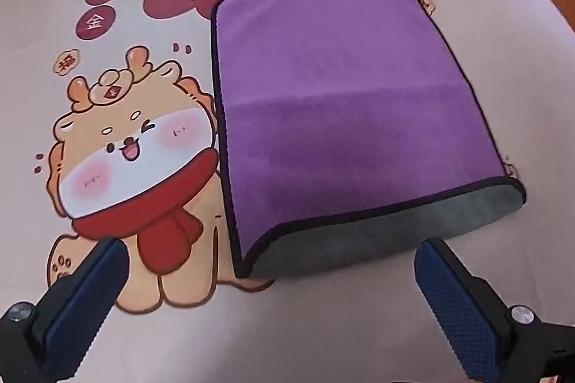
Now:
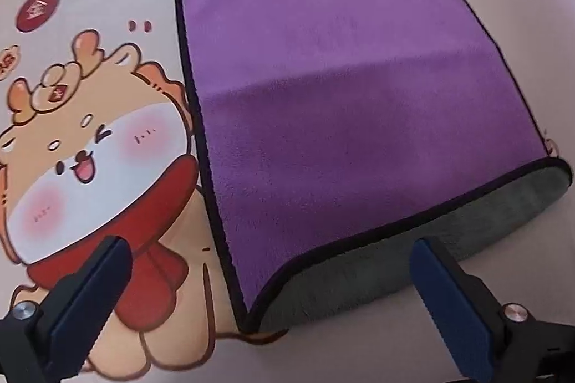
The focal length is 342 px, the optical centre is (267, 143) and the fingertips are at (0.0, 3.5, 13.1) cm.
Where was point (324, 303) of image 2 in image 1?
[301, 263]
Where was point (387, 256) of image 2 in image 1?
[353, 235]
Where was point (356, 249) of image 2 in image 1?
[327, 226]
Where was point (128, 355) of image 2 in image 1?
[145, 293]
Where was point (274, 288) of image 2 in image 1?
[261, 247]
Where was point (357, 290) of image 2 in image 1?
[328, 257]
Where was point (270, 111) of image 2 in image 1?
[276, 120]
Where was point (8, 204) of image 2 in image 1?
[62, 171]
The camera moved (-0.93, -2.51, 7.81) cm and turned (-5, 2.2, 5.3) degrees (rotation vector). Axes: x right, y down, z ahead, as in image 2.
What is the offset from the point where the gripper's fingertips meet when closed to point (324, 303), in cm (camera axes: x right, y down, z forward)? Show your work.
In image 1: (301, 263)
Lens distortion: too large to triangulate
Depth by eye ≈ 17.8 cm
Right of the camera ≈ 3.2 cm
Down from the camera ≈ 9.1 cm
From the fingertips = (right, down, depth) - fingertips = (3.2, 9.1, 17.8) - (0.0, 3.5, 13.1) = (3.2, 5.6, 4.7) cm
Between the fingers? no
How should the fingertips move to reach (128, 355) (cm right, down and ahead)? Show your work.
In image 1: (145, 293)
Lens distortion: too large to triangulate
Depth by eye ≈ 17.0 cm
Right of the camera ≈ -8.7 cm
Down from the camera ≈ 13.2 cm
From the fingertips = (right, down, depth) - fingertips = (-8.7, 13.2, 17.0) - (0.0, 3.5, 13.1) = (-8.7, 9.7, 3.9) cm
Between the fingers? no
